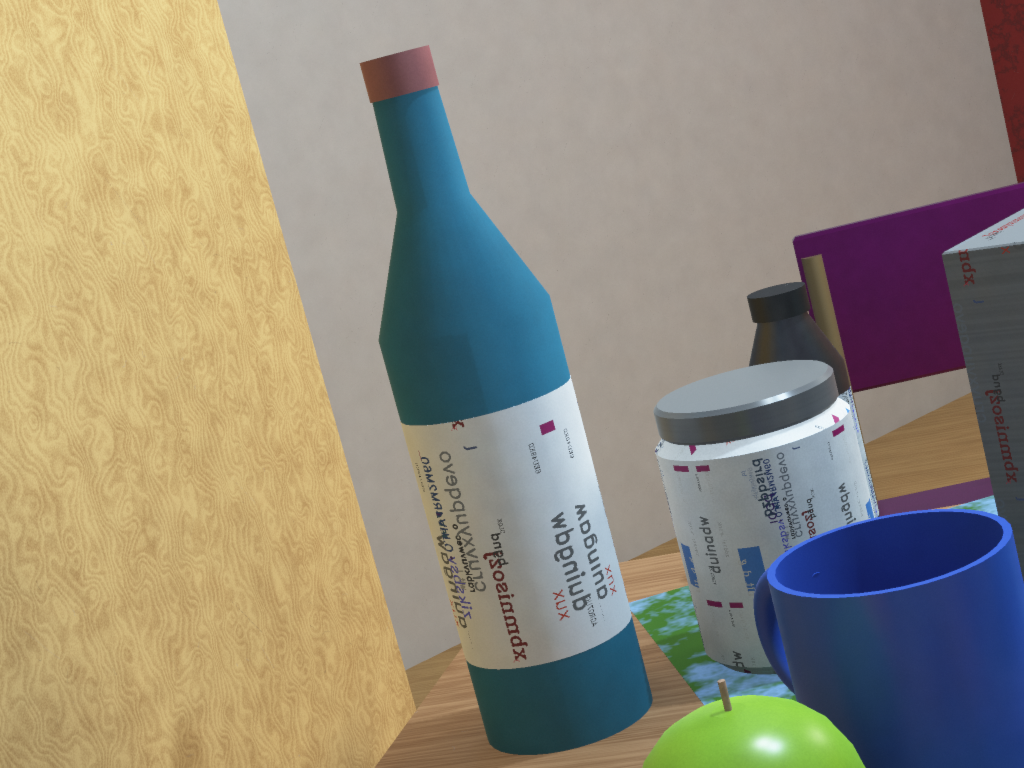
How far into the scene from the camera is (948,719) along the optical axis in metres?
0.625

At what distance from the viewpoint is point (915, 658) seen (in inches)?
24.48

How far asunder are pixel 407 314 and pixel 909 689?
26.1cm

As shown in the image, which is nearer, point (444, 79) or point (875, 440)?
point (444, 79)

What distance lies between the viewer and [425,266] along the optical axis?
76.0 cm

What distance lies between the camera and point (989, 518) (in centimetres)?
66.8

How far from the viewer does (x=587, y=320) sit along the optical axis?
4.159m

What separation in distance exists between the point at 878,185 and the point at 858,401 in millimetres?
560

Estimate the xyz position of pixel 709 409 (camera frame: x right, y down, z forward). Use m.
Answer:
(0.085, 0.011, 0.789)

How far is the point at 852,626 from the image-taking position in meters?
0.626

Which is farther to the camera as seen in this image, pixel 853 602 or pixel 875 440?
pixel 875 440

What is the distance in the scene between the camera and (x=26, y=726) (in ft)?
2.359

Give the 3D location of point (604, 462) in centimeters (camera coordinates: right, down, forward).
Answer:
(21.1, 17.9, 418.5)

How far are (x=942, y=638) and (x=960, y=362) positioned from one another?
1942 millimetres

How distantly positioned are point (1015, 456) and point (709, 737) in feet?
0.794

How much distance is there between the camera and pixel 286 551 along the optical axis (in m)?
0.974

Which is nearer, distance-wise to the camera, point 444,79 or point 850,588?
point 850,588
